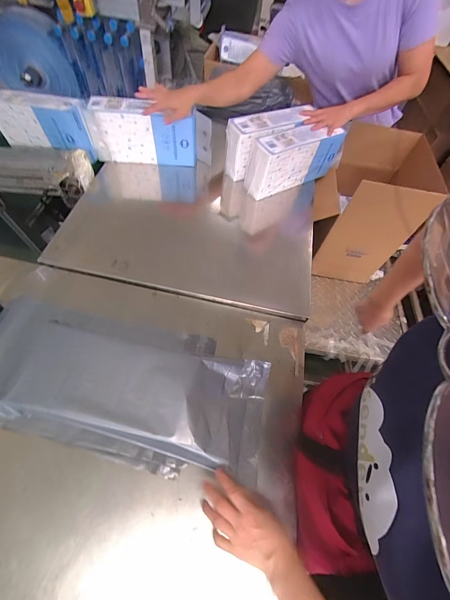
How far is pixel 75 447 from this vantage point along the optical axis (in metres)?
0.513

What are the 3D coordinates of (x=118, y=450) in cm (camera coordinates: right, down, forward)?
(-19.9, 28.1, 51.6)

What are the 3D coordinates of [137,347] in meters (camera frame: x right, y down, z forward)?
(-0.170, 0.092, 0.537)

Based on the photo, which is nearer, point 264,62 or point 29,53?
point 264,62

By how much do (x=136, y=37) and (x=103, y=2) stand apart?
0.164 meters

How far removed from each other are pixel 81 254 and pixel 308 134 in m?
0.738

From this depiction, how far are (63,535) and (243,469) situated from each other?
31.4cm

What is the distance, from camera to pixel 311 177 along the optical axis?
3.177ft

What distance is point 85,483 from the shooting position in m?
0.500

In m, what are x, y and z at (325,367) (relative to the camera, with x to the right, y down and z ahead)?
(0.549, 0.370, 1.521)

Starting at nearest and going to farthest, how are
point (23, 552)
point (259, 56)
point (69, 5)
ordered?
point (23, 552), point (259, 56), point (69, 5)

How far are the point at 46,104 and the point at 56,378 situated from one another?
0.721 metres

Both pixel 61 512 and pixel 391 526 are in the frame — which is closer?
pixel 391 526

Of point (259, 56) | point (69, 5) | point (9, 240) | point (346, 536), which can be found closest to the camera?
point (346, 536)

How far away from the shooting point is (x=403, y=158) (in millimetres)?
1027

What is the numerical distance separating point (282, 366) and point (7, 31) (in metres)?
1.667

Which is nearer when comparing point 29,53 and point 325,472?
point 325,472

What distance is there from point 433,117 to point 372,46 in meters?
1.096

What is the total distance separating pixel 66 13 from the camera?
3.427 feet

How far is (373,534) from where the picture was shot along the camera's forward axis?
0.719 ft

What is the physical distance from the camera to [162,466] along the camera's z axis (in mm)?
516

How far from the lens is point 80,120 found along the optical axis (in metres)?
0.756

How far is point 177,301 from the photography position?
70.8 cm
